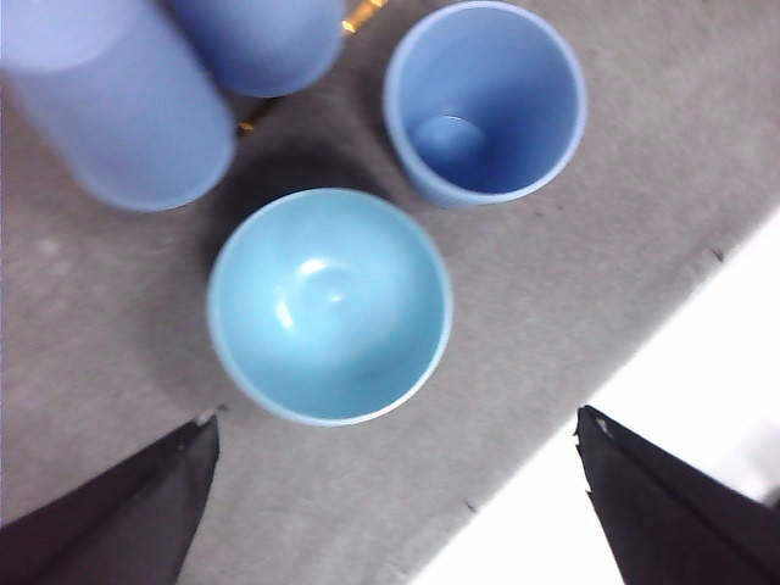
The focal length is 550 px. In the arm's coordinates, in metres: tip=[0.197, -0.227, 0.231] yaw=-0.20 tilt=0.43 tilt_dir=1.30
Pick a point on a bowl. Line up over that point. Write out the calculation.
Bowl: at (329, 310)
Where the gripper would land: (392, 372)
Error right in the image ≈ -0.037 m
Error up in the image ≈ 0.035 m
Image right, in the arm's axes = (cos(yaw), sin(yaw)) = (cos(-0.20), sin(-0.20)) = (0.980, -0.199)
Image up, in the arm's axes = (-sin(yaw), cos(yaw)) = (0.199, 0.980)
Move = error right × image right + error up × image up = -0.037 × (0.980, -0.199) + 0.035 × (0.199, 0.980) = (-0.029, 0.042) m
New position = tip + move = (0.197, -0.227) + (-0.029, 0.042) = (0.168, -0.185) m
Length of the move = √((-0.029)² + 0.042²) = 0.051 m
Lined up already (within 0.02 m)? 0.051 ≥ 0.02, so no
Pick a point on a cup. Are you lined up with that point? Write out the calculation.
Cup: at (485, 100)
Where the gripper would land: (392, 372)
Error right in the image ≈ 0.052 m
Error up in the image ≈ 0.147 m
Image right, in the arm's axes = (cos(yaw), sin(yaw)) = (cos(-0.20), sin(-0.20)) = (0.980, -0.199)
Image up, in the arm's axes = (-sin(yaw), cos(yaw)) = (0.199, 0.980)
Move = error right × image right + error up × image up = 0.052 × (0.980, -0.199) + 0.147 × (0.199, 0.980) = (0.080, 0.134) m
New position = tip + move = (0.197, -0.227) + (0.080, 0.134) = (0.277, -0.093) m
Length of the move = √(0.080² + 0.134²) = 0.156 m
Lined up (within 0.02 m)? 0.156 ≥ 0.02, so no
